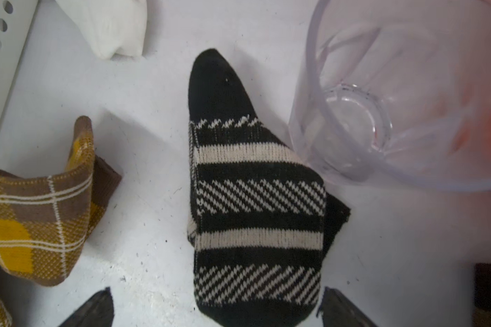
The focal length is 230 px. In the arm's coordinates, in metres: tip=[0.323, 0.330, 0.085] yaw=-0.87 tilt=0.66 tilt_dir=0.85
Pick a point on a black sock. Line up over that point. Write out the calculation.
Black sock: at (260, 237)
Going straight down, the gripper lands at: (224, 280)
Offset right in the picture ≈ 0.021 m
Offset up in the picture ≈ 0.022 m
Picture right, in the arm's axes = (cos(yaw), sin(yaw)) = (cos(-0.87), sin(-0.87)) = (0.645, -0.764)
Picture up, in the arm's axes = (-sin(yaw), cos(yaw)) = (0.764, 0.645)
Move = offset right × picture right + offset up × picture up = 0.021 × (0.645, -0.764) + 0.022 × (0.764, 0.645) = (0.030, -0.002) m
Goal = tip + move = (0.323, 0.330) + (0.030, -0.002) = (0.353, 0.328) m
Distance to move = √(0.030² + (-0.002)²) = 0.030 m
Lined up already (within 0.02 m)? 0.030 ≥ 0.02, so no
